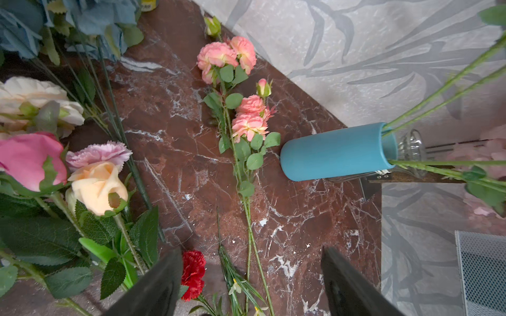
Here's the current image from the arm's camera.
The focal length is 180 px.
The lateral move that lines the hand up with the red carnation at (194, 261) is 9cm to the left.
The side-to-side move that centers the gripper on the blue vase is 17cm to the right.
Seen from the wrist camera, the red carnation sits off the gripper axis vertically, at 16cm down.
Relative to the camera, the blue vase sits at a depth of 30cm.
